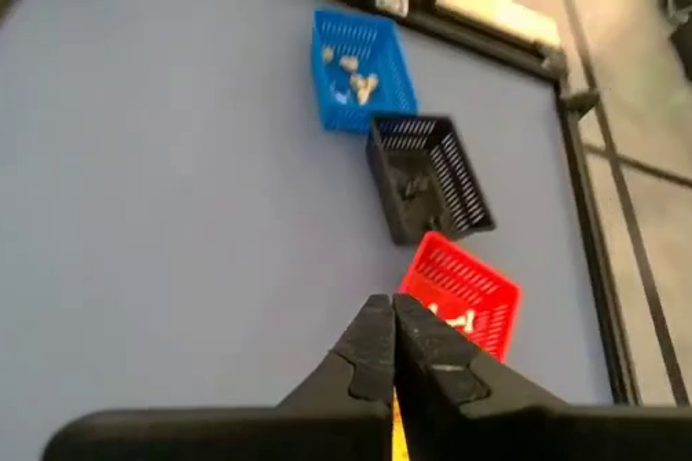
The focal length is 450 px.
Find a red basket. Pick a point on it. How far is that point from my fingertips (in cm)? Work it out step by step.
Where the fingertips would meet: at (389, 323), depth ≈ 10.9 cm
Red basket: at (451, 282), depth ≈ 47.4 cm
Forward = object depth - fingertip depth = 47.4 - 10.9 = 36.5 cm
Right of the fingertips ≈ 10.2 cm
Down from the fingertips ≈ 1.9 cm
Distance = √(forward² + right² + down²) = √(36.5² + 10.2² + 1.9²) = 37.9 cm
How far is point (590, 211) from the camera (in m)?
0.61
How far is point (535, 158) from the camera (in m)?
0.64
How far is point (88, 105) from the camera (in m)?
0.44
